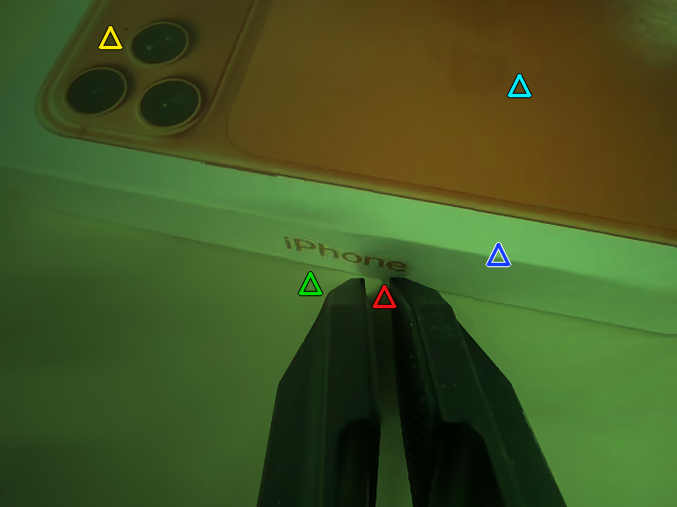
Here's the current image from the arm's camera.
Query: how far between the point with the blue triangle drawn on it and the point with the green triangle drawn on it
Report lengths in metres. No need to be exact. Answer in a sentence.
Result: The point with the green triangle drawn on it lies at a distance from the point with the blue triangle drawn on it of about 0.04 m.
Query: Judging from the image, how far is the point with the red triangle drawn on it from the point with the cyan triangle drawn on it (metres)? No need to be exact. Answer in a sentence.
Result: Going straight from the point with the red triangle drawn on it to the point with the cyan triangle drawn on it covers 0.06 m.
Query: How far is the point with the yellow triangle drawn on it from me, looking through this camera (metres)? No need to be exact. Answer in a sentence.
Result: The depth at the point with the yellow triangle drawn on it is 0.10 m.
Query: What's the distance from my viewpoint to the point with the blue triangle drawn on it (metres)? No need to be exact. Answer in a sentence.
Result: Measured from the camera, the point with the blue triangle drawn on it is 0.08 m away.
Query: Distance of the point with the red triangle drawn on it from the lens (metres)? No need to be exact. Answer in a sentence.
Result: Measured from the camera, the point with the red triangle drawn on it is 0.10 m away.
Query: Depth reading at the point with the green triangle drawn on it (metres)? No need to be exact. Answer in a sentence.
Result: The camera sees the point with the green triangle drawn on it at a depth of 0.10 m.
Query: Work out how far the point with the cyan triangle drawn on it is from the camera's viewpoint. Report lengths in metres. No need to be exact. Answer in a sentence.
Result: From the look of it, the point with the cyan triangle drawn on it is 0.09 m from the camera.
